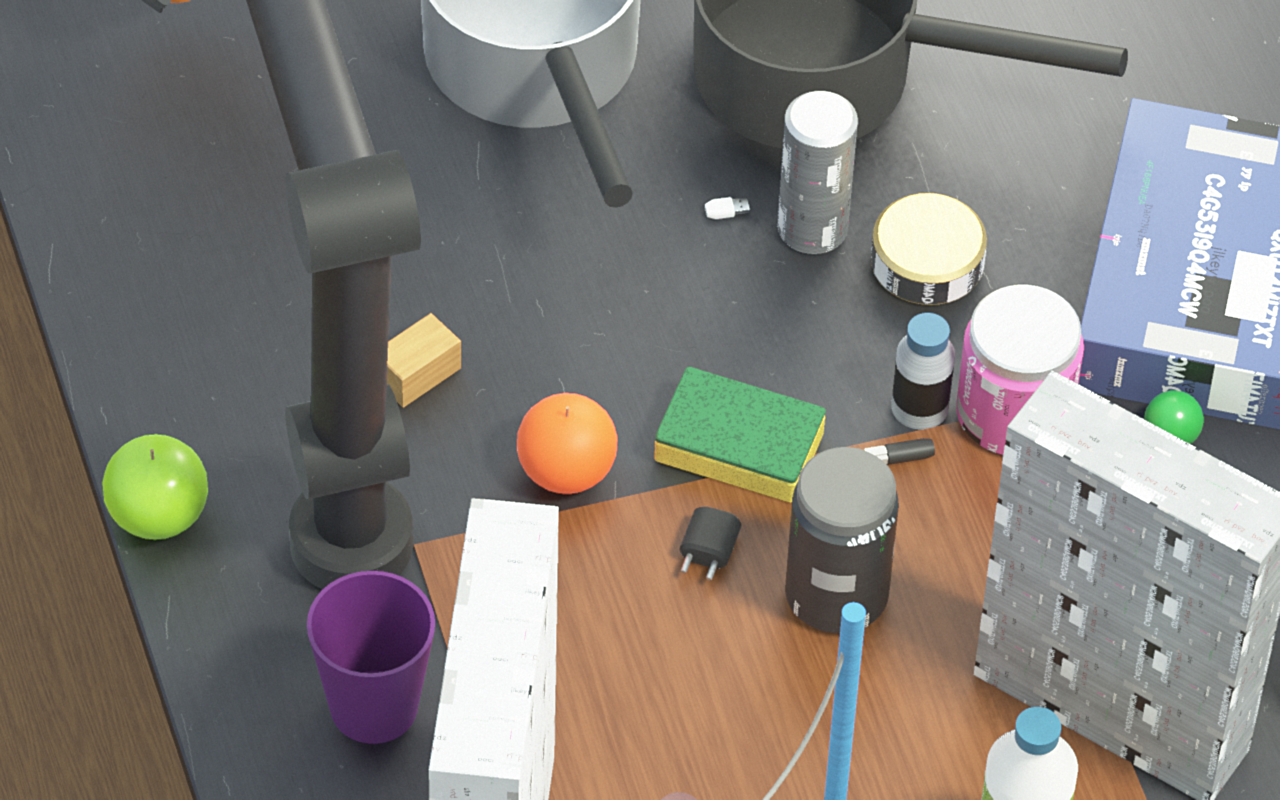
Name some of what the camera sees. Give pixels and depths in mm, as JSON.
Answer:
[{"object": "ball", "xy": [1176, 415], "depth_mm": 3677}, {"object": "jar", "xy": [841, 537], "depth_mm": 3509}]

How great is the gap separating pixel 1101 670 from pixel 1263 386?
0.312m

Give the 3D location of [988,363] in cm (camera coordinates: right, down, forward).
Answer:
(24.9, -2.6, 362.7)

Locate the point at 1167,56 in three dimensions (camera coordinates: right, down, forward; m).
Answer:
(0.409, -0.266, 3.934)

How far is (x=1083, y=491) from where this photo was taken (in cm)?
334.7

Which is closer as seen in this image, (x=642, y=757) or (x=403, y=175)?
(x=403, y=175)

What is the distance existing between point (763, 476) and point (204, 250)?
470 millimetres

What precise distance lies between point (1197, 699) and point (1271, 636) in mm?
66

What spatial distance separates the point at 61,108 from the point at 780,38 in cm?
55.6

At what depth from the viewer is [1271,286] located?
372.3 cm

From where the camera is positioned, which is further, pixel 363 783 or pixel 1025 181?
pixel 1025 181

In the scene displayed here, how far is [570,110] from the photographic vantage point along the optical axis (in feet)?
12.323

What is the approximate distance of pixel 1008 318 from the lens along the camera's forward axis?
3643 millimetres

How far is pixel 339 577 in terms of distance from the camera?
3595 mm

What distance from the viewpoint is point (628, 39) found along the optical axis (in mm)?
3863

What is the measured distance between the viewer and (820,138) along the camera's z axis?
3.703 meters

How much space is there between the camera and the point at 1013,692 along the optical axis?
3.569 meters

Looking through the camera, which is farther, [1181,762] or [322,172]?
[1181,762]
